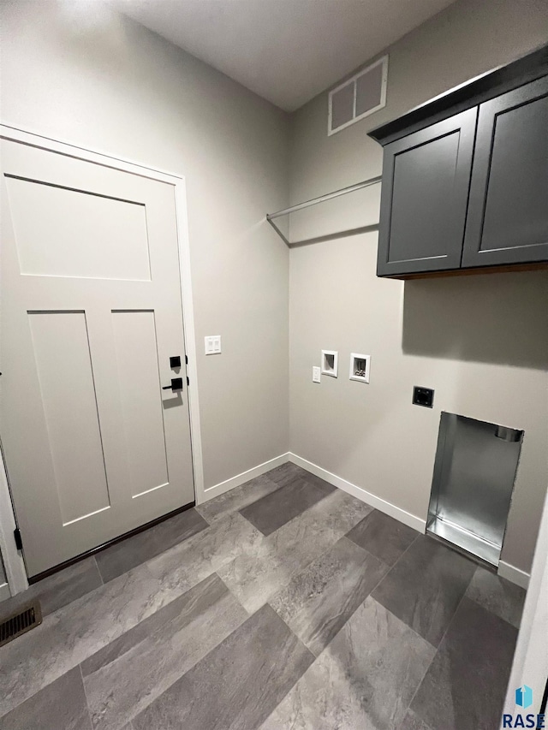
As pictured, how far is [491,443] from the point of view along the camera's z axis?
1.66 metres

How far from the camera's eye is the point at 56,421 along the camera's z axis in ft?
4.96

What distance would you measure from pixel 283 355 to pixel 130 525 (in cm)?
167

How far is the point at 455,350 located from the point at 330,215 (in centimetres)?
127

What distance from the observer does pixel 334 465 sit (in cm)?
237

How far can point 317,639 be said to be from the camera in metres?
1.26

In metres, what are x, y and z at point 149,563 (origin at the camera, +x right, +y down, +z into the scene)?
(-0.72, 1.15, 1.66)

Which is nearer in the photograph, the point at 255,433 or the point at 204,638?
the point at 204,638

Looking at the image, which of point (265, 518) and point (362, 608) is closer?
point (362, 608)

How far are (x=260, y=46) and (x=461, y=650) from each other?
10.6ft

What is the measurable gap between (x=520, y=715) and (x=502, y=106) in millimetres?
1904

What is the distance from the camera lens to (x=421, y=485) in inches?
73.0

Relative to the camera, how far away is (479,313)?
151 centimetres

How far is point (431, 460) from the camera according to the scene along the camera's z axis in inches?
70.7

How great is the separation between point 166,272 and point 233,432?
1271mm

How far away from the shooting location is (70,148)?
1402mm

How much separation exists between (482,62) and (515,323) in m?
1.26

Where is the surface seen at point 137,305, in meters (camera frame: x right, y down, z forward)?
(-0.81, -0.35, 1.69)

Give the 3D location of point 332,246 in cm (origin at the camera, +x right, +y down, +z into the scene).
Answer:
(43, -88, 212)

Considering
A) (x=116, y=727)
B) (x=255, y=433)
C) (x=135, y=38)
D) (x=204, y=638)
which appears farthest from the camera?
(x=255, y=433)

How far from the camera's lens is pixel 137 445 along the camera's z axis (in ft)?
5.94

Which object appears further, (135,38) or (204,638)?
(135,38)

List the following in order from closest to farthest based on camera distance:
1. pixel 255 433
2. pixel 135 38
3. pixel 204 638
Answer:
pixel 204 638, pixel 135 38, pixel 255 433
